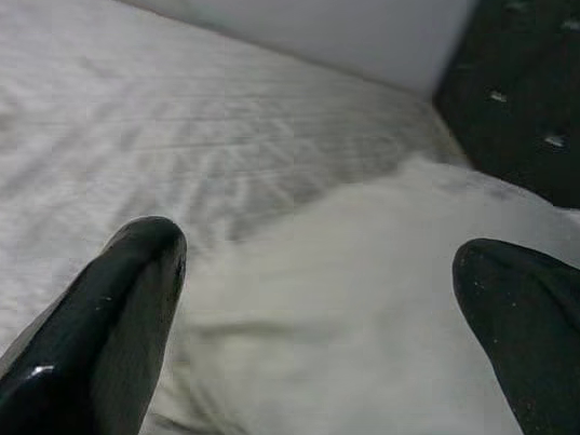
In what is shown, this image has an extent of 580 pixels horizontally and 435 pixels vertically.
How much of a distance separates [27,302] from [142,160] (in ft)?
1.012

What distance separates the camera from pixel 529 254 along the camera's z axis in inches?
3.31

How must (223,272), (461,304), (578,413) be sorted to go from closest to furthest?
1. (578,413)
2. (461,304)
3. (223,272)

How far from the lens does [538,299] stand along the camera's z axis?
73mm

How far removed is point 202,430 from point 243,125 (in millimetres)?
627

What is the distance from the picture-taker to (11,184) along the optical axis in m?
0.557

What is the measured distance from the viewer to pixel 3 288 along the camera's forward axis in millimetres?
432

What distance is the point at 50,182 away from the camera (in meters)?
0.579

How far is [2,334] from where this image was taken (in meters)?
0.393

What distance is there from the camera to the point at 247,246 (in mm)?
409

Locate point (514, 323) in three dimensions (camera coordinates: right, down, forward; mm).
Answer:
(42, 20, 81)

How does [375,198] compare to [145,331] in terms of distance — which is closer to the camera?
[145,331]

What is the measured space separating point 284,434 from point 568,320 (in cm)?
26.5

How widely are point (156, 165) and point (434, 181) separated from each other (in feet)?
1.343

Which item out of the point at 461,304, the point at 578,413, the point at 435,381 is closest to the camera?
the point at 578,413

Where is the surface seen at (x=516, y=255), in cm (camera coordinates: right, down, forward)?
(4.4, 0.7, 8.4)

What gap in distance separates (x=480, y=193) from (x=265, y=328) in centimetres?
33.9

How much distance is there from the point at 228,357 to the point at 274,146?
0.576 metres

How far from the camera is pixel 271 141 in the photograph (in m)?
0.863

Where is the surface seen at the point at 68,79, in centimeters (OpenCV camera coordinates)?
(-41.8, -26.1, 83.9)

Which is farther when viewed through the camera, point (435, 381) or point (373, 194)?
point (373, 194)

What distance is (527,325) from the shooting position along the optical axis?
7.6cm

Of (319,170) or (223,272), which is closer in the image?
(223,272)
